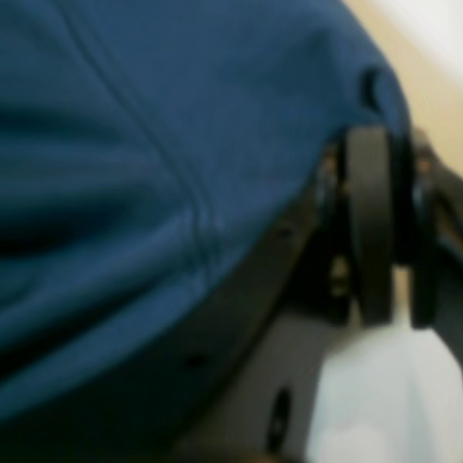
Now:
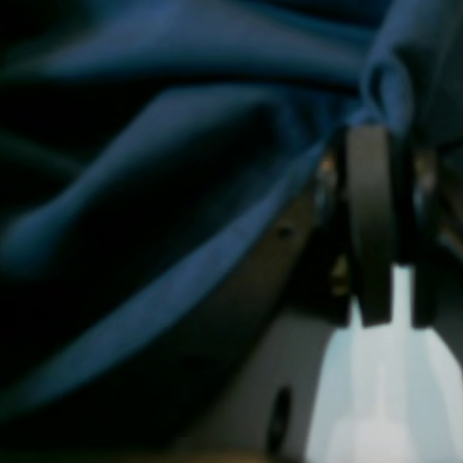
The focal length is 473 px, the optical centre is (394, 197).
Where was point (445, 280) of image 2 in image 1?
on the gripper
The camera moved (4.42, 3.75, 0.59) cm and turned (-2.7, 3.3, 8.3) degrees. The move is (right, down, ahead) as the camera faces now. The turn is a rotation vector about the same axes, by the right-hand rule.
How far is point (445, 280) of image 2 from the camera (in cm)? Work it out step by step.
Same point in image 1: it moves with the camera, so can't triangulate
Estimated depth ≈ 8.9 cm
